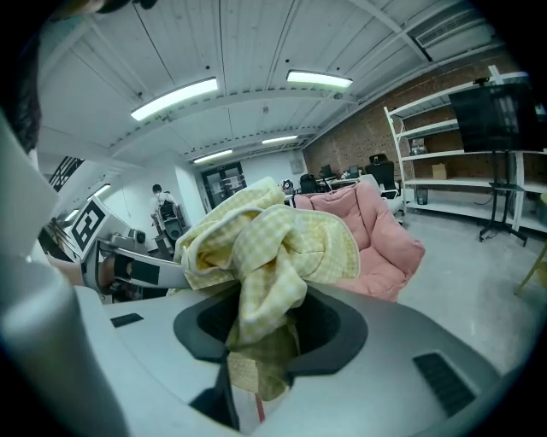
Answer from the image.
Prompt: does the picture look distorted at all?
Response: yes, it has a strong fisheye curve with dark corners.

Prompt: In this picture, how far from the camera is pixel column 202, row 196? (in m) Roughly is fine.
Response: 4.8

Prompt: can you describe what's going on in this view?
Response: a gripper is in the foreground with a yellow and white checkered cloth bunched up at its jaws. behind it is a big open room with a pink padded chair, white shelves, a screen on a stand and a brick wall. there are also some office chairs further back.

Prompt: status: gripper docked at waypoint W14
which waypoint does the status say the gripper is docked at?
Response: it's docked at waypoint W14.

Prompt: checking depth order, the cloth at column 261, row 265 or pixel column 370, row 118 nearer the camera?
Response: cloth at column 261, row 265

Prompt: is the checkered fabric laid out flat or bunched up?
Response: bunched up

